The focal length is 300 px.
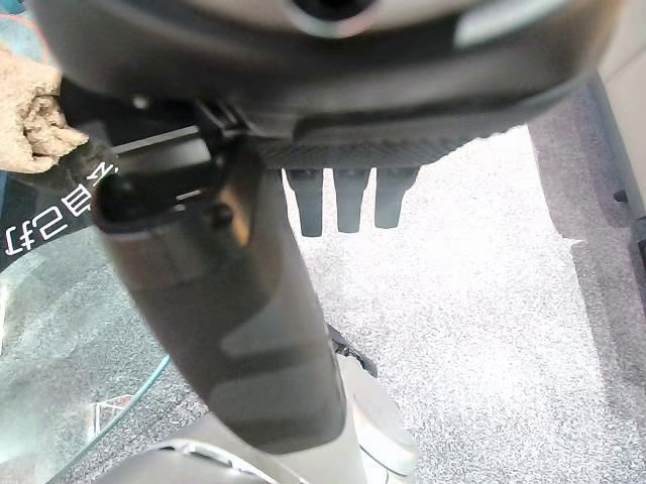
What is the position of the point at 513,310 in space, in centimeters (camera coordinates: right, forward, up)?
(33.5, 53.8, -10.5)

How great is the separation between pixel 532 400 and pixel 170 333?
0.616 m

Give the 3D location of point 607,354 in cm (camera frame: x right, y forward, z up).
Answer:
(47.7, 50.9, -17.5)

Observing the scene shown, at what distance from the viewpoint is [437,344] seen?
529 mm

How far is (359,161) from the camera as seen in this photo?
7.1 centimetres

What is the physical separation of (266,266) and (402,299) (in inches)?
20.54

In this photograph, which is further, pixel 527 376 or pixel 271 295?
pixel 527 376

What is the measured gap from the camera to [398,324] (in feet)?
1.770

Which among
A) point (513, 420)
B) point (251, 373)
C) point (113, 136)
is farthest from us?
point (513, 420)

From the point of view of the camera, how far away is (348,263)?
0.583 meters

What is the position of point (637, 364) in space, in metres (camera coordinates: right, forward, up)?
(0.518, 0.494, -0.188)

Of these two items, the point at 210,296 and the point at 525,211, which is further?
the point at 525,211

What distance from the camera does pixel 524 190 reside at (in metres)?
0.605

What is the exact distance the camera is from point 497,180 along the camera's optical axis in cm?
61.6

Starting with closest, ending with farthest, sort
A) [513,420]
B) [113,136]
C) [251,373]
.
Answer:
[113,136] < [251,373] < [513,420]

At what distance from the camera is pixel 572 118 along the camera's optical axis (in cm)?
64.4

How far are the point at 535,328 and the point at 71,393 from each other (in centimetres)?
85.2

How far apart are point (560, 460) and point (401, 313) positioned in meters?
0.323

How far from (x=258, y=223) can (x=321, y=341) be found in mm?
42

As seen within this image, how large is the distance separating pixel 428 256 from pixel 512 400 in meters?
0.272

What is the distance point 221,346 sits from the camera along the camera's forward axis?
0.068 meters

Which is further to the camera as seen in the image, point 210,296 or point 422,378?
point 422,378

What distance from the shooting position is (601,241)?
1.839ft
